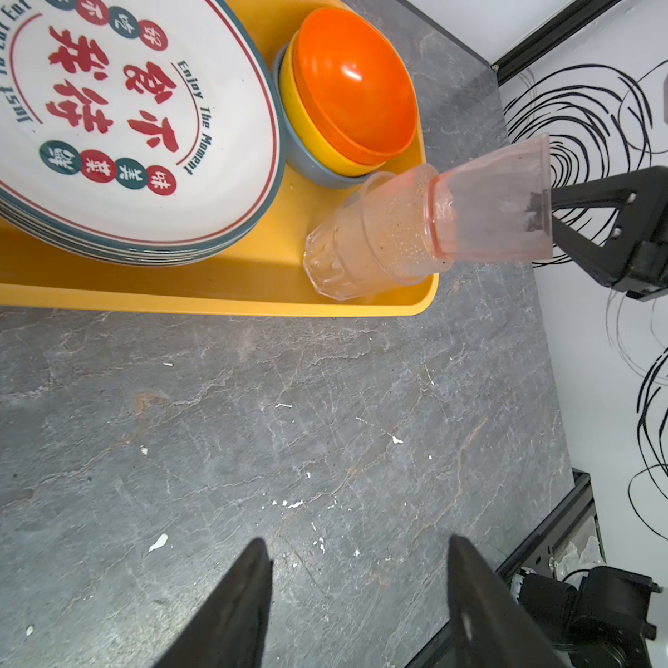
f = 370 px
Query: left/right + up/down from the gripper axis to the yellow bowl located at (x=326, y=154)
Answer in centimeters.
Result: left by 2.3cm, up by 7.8cm
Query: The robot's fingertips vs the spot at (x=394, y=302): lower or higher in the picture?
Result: lower
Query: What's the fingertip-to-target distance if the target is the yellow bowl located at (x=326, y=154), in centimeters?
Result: ~27.5cm
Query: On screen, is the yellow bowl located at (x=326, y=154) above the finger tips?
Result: yes
